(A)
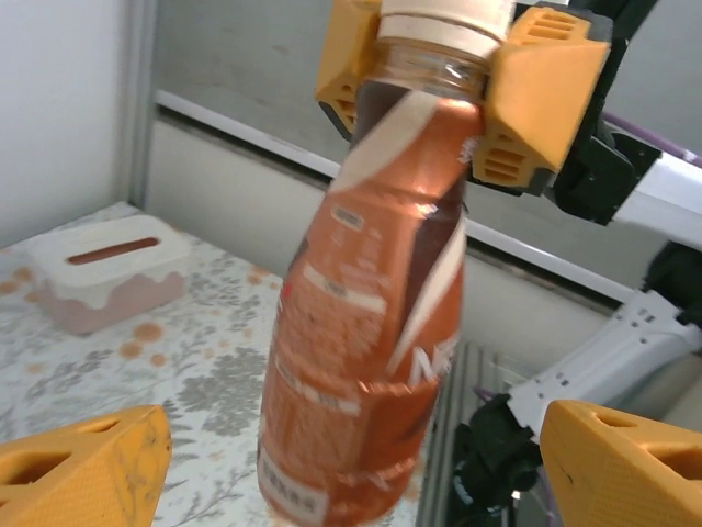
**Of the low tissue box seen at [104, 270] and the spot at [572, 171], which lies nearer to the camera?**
the spot at [572, 171]

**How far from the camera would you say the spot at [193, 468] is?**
19 inches

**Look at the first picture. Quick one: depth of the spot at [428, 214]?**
4 inches

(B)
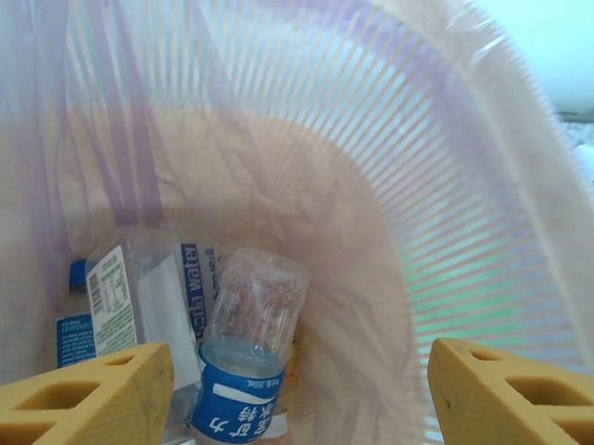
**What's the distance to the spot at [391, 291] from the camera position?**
8 inches

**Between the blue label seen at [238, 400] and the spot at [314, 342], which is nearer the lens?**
the blue label seen at [238, 400]

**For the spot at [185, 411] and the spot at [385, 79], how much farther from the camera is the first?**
2 inches

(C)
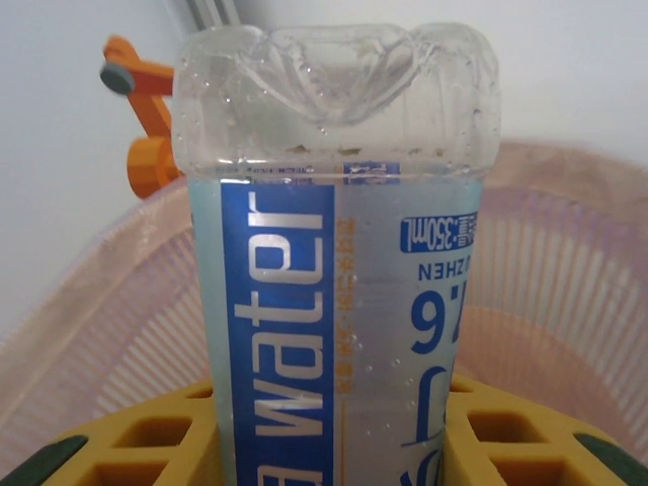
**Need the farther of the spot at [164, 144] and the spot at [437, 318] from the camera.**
the spot at [164, 144]

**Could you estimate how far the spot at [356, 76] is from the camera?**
2 inches

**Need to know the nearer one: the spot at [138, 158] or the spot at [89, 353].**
the spot at [89, 353]

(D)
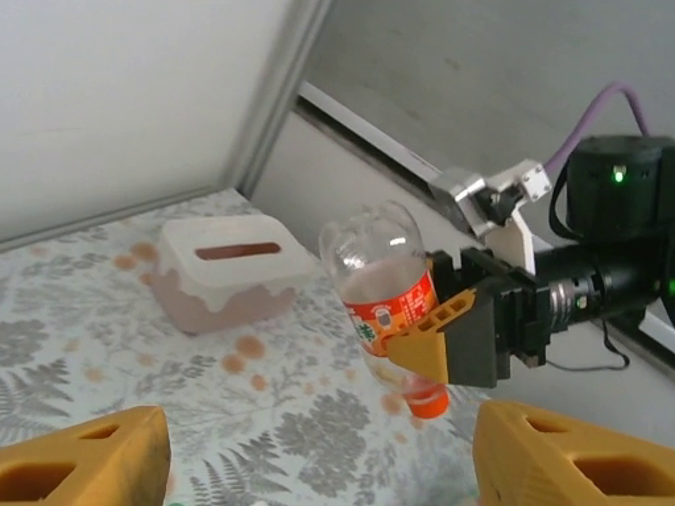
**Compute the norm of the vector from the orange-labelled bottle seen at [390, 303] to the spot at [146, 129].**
22 inches

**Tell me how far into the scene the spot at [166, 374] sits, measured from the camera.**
23 inches

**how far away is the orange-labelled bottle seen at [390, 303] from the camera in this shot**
13 inches

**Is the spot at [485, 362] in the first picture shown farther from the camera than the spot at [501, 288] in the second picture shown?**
yes

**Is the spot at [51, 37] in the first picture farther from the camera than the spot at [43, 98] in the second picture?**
yes

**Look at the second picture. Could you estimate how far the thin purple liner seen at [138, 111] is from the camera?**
8 inches

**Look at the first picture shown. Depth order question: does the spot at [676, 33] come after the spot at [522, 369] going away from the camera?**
no

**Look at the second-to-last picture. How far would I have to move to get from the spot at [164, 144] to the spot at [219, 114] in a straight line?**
12 inches

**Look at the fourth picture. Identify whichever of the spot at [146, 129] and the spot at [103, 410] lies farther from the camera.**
the spot at [146, 129]

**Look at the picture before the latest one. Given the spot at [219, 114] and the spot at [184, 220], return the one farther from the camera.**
the spot at [184, 220]

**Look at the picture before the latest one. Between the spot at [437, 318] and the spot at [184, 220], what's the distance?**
7 inches

